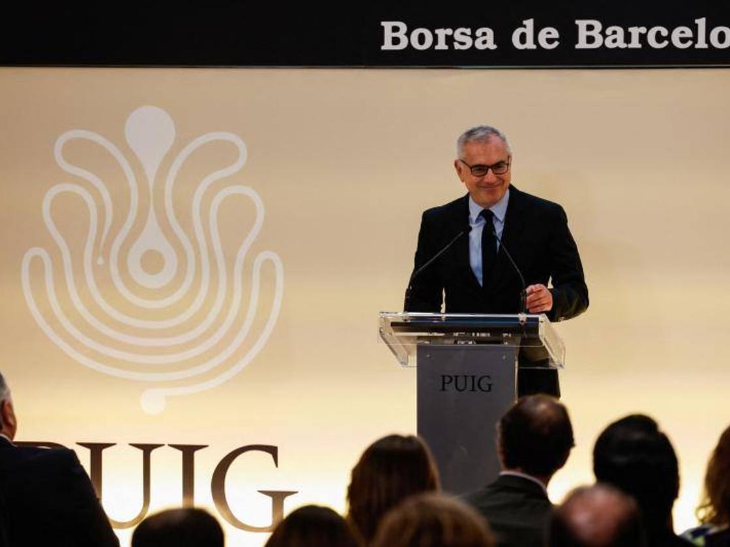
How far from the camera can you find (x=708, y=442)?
12336mm

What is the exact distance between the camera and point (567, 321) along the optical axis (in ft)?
41.2

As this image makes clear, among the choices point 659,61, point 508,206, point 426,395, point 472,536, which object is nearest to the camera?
point 472,536

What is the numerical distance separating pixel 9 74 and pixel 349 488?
6887 mm

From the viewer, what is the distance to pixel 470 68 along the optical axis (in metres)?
12.5

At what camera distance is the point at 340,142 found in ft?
41.8

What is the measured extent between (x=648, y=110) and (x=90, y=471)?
3180 millimetres

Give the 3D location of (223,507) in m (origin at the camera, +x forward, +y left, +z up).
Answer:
(12.59, 0.67, -1.11)

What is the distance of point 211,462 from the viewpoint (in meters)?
12.7

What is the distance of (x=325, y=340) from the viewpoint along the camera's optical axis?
12703mm

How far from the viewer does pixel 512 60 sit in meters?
12.4

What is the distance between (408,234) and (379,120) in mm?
566

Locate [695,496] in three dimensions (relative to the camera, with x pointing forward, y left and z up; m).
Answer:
(12.31, -1.53, -1.03)

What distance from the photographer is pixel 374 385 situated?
12.7 meters

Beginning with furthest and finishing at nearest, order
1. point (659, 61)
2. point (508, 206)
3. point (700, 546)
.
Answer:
1. point (659, 61)
2. point (508, 206)
3. point (700, 546)

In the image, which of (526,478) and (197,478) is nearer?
(526,478)

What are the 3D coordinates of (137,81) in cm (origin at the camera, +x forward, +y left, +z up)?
(1289, 111, 93)

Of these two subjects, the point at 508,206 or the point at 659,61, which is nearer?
the point at 508,206

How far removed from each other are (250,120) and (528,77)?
54.0 inches

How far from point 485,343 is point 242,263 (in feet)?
13.7

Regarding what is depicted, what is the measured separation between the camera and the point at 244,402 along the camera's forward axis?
12.7 meters

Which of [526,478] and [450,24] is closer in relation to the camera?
[526,478]

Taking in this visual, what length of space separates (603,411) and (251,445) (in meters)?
1.68
